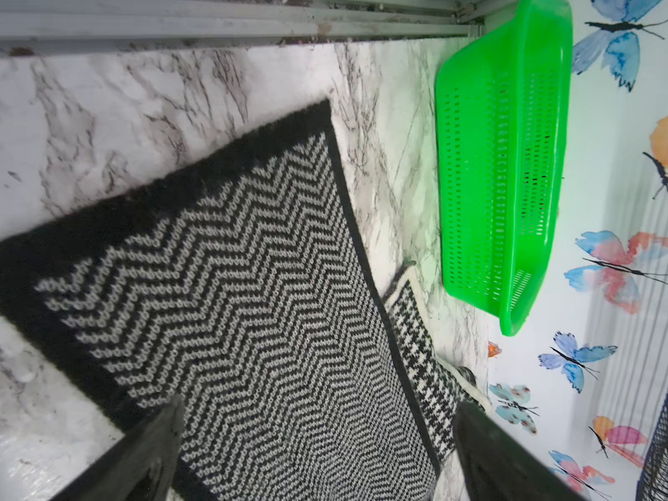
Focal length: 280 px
[INFO] the spot at pixel (95,224) distance from viewpoint: 5.2 inches
[INFO] dist the spot at pixel (629,266) to the spot at pixel (95,224): 28.0 inches
[INFO] estimated depth of the spot at pixel (582,278): 21.8 inches
[INFO] distance between the spot at pixel (178,119) and the spot at pixel (582,278): 26.9 inches
